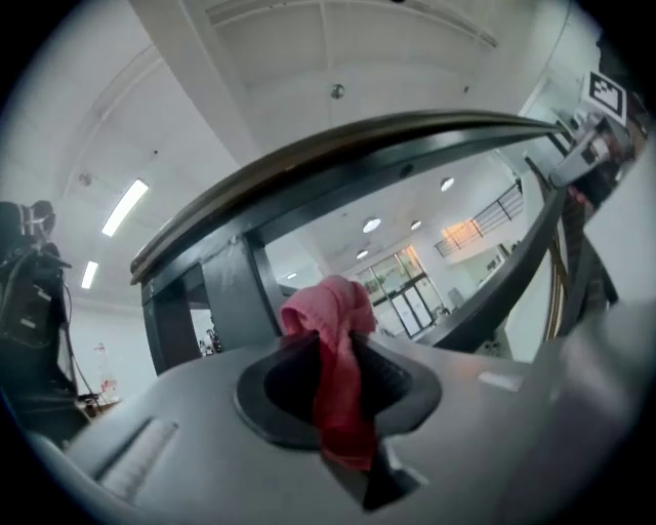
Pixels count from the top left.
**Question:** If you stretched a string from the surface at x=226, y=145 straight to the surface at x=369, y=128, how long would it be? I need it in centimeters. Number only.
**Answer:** 124.8

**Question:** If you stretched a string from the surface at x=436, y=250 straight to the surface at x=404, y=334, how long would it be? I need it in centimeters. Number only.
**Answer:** 421.4

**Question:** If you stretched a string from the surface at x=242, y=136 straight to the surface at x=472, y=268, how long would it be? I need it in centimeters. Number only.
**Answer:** 816.5

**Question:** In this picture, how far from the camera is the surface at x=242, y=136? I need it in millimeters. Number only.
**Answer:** 891

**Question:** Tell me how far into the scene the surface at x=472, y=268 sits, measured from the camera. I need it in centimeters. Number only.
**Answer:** 523.3

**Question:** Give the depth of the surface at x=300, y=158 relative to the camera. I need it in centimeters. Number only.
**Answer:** 12.4

